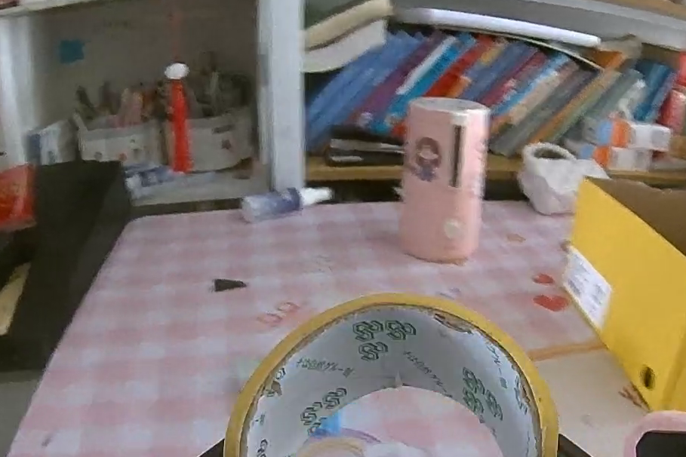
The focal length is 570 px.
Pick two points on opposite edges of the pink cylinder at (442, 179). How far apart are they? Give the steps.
Real size ~ 8.4 cm
Opposite edges: (402, 177), (484, 182)
Apparent size = sqrt((484 - 402)**2 + (182 - 177)**2) = 82 px
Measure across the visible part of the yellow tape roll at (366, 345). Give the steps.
Real size ~ 7.4 cm
Opposite edges: (224, 443), (556, 447)
Apparent size = sqrt((556 - 224)**2 + (447 - 443)**2) = 332 px
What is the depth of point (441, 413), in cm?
38.8
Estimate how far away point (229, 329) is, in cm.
46.7
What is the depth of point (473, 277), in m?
0.572
